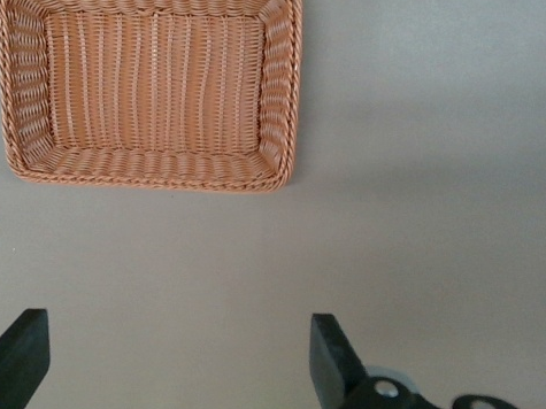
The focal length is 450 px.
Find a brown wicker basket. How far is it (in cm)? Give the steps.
Location: (147, 78)
Endpoints: (0, 74), (298, 85)
Apparent size = √((298 − 0)² + (85 − 74)²) = 298 px
True size ≈ 34.9 cm
Depth = focal length × true size ÷ apparent size = 450 × 34.9 ÷ 298 = 52.7 cm
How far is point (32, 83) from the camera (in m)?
0.559
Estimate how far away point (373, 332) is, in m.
0.628
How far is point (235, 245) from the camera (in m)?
0.612
